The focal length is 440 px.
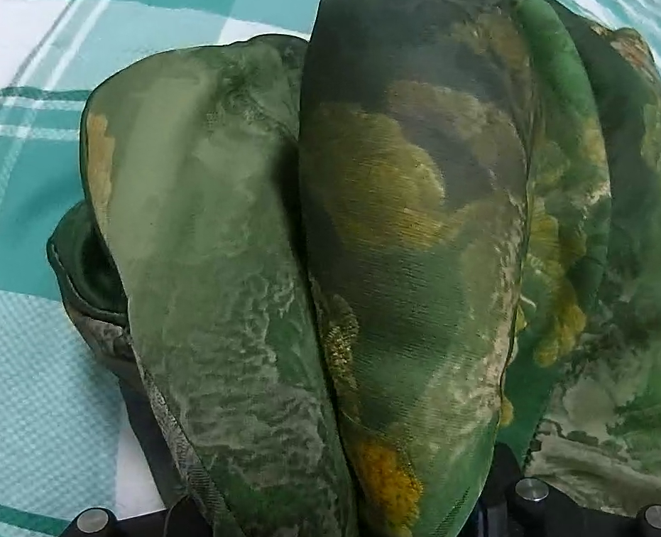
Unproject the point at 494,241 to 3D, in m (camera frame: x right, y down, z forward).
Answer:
(0.029, -0.005, 0.074)

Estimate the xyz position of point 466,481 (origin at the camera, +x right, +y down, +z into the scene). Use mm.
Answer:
(24, 38, 69)

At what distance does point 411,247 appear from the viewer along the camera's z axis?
0.234 ft

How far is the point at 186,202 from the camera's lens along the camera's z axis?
0.267ft

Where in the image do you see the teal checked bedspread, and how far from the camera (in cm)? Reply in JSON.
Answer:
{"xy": [18, 367], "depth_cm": 12.1}

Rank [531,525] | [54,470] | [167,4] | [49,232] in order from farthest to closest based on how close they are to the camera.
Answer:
[167,4], [49,232], [54,470], [531,525]

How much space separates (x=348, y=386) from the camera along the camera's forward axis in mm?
75

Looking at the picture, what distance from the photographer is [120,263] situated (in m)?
0.08

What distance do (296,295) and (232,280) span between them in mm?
12

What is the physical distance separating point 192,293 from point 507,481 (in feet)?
0.24

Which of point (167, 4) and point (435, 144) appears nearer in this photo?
point (435, 144)

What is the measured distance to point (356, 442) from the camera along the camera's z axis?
7.4 cm

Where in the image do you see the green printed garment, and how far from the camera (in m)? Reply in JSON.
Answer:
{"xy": [408, 268], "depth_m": 0.071}

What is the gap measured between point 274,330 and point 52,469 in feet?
0.34

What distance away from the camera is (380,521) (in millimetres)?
71

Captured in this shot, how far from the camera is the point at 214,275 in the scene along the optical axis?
7.8 centimetres

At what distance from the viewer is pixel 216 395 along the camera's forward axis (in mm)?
71

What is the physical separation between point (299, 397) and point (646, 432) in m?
0.12

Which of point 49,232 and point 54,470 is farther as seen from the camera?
point 49,232
